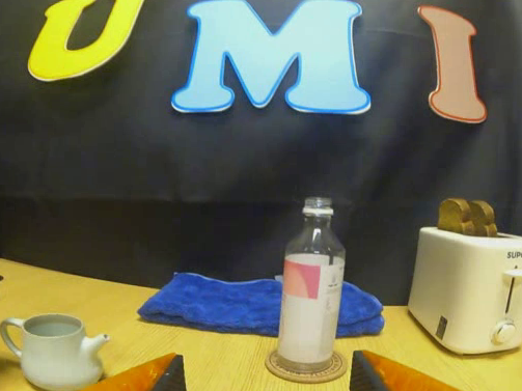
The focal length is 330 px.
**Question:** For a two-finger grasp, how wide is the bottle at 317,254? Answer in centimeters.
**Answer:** roughly 5.6 centimeters

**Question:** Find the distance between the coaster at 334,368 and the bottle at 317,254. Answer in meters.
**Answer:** roughly 0.153 meters

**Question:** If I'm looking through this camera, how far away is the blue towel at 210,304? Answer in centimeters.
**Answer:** roughly 45.9 centimeters

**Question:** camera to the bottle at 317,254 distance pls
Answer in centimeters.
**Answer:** roughly 29.5 centimeters

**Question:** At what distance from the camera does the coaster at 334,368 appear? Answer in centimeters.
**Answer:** roughly 31.9 centimeters

